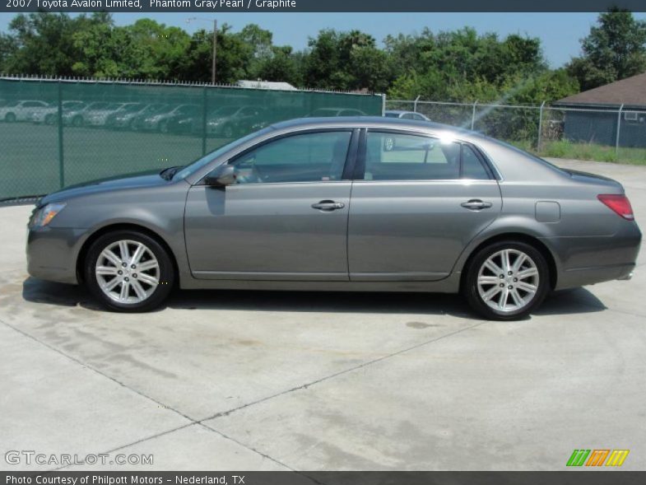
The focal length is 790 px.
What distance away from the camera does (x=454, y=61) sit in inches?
2314

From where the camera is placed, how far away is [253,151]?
660 centimetres

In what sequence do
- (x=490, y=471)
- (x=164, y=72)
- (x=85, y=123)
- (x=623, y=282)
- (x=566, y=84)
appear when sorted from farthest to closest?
(x=164, y=72) > (x=566, y=84) > (x=85, y=123) > (x=623, y=282) > (x=490, y=471)

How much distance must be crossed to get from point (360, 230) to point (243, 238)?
94 cm

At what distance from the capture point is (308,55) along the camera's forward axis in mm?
68662

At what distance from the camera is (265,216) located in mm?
6382

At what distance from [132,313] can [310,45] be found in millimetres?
64546

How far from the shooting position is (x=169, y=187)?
6.53 meters

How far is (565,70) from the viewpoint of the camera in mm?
57115

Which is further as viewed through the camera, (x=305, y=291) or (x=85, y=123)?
(x=85, y=123)

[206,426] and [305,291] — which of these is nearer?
[206,426]

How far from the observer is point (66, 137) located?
12.5 m

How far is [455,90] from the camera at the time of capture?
1454 inches

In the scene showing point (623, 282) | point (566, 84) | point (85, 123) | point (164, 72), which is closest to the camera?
point (623, 282)

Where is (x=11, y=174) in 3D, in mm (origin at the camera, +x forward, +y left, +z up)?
(11793, 4639, 1016)

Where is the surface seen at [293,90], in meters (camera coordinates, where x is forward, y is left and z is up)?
(15.22, 0.57, 2.91)

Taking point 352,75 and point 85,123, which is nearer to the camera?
point 85,123

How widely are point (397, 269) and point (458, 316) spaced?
696 millimetres

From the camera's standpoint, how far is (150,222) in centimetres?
638

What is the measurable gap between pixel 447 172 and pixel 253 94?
8478mm

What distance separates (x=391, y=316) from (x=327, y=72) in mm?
60846

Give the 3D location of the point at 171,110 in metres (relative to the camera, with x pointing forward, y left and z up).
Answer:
(13.42, 2.56, 2.23)

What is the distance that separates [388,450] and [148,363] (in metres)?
1.93
